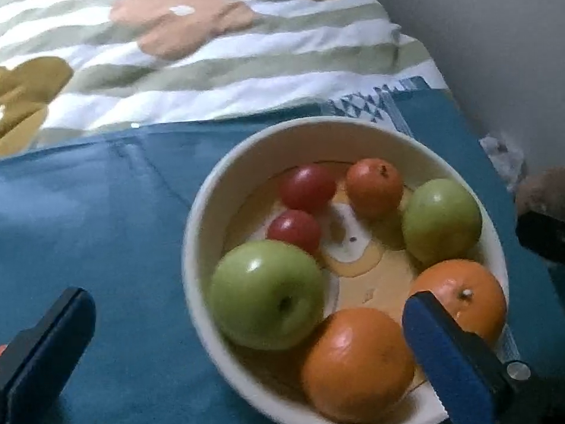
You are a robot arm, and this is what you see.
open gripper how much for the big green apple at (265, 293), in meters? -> 0.054 meters
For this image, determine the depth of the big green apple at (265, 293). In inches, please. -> 5.8 inches
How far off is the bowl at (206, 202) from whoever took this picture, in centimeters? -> 19.4 centimeters
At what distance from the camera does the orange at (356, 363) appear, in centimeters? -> 13.8 centimeters
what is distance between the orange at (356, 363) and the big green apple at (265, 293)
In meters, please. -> 0.050 meters
